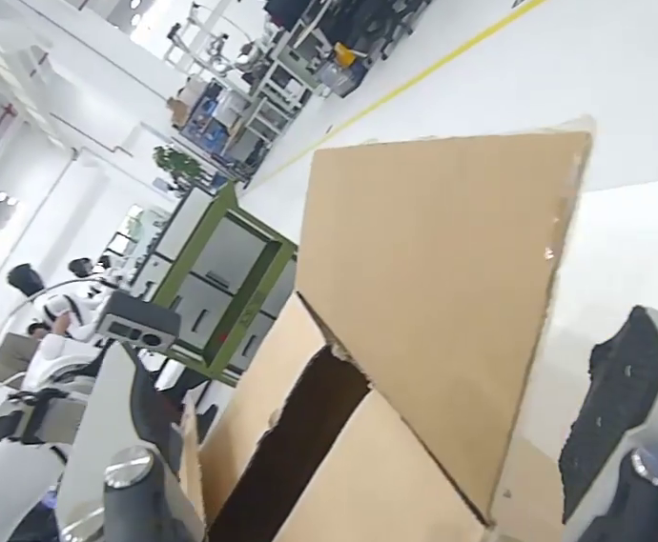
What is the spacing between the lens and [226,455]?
0.34m

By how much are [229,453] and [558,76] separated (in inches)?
78.77

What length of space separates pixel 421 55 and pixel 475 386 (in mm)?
3891

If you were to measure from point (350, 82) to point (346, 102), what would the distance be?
0.34m

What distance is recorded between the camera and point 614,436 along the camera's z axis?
7.1 cm

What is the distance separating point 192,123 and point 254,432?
5977 mm

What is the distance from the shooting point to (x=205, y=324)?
2051mm

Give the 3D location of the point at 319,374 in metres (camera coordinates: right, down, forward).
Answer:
(-0.008, 0.070, 0.300)

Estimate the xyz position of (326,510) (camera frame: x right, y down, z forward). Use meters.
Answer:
(-0.003, 0.111, 0.203)

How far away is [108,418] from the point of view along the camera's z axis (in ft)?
0.32

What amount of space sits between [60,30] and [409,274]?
6.49 meters

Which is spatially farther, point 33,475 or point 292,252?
point 292,252

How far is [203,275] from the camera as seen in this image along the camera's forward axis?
2009mm

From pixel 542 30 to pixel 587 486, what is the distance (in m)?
2.56

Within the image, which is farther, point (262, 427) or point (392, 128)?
point (392, 128)

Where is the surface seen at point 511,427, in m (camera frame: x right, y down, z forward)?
(0.054, 0.048, 0.128)

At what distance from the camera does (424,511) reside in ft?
0.51

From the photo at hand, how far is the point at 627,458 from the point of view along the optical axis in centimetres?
6.5

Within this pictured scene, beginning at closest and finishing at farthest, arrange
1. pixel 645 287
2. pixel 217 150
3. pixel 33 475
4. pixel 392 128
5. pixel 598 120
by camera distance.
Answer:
pixel 645 287 < pixel 33 475 < pixel 598 120 < pixel 392 128 < pixel 217 150

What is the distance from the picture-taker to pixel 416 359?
0.18 m

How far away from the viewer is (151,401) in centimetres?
10.4

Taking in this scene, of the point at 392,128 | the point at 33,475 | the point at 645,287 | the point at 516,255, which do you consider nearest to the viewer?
the point at 516,255
